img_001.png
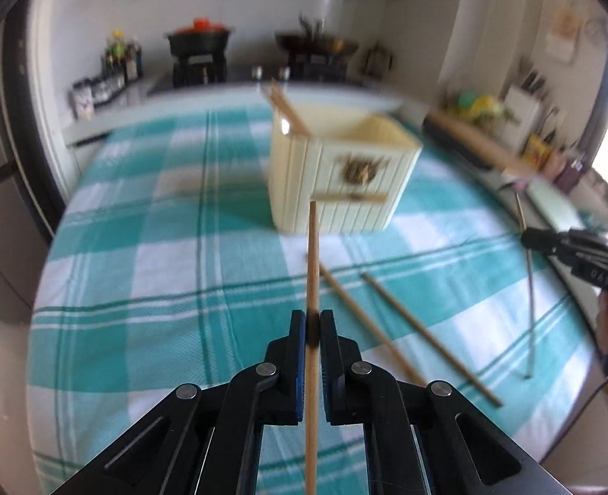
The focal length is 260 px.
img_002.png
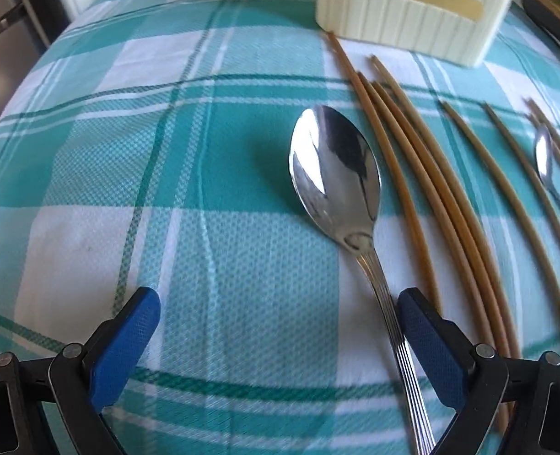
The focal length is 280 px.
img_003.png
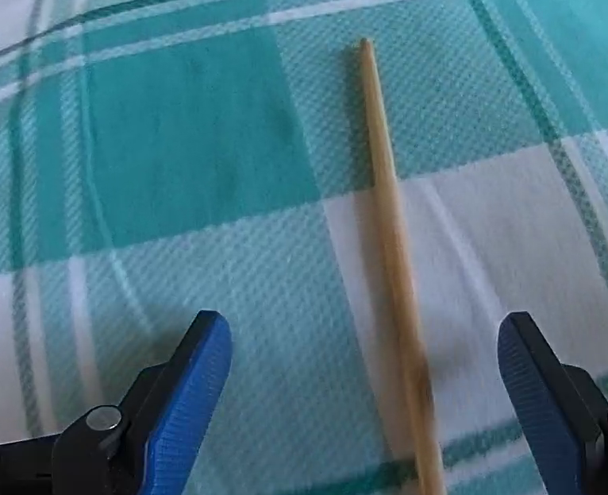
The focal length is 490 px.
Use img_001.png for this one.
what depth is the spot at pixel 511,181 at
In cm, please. 43.7 cm
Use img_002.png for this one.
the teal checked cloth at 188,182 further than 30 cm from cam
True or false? False
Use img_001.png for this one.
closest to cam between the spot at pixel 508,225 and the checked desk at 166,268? The checked desk at 166,268
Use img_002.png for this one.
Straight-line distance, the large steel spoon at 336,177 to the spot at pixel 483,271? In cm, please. 8.6 cm
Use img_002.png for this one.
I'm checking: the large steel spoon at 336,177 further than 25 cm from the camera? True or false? False
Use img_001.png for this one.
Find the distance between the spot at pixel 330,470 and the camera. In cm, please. 14.7 cm
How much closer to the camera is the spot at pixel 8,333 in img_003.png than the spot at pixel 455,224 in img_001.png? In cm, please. 25.7 cm
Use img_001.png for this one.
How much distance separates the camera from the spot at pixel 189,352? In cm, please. 20.2 cm
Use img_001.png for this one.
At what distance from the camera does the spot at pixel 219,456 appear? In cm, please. 3.8 cm
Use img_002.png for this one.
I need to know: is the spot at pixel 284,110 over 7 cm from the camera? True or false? True
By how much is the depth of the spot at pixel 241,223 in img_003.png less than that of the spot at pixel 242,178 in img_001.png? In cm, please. 24.7 cm
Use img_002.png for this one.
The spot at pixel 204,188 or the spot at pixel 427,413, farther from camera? The spot at pixel 204,188
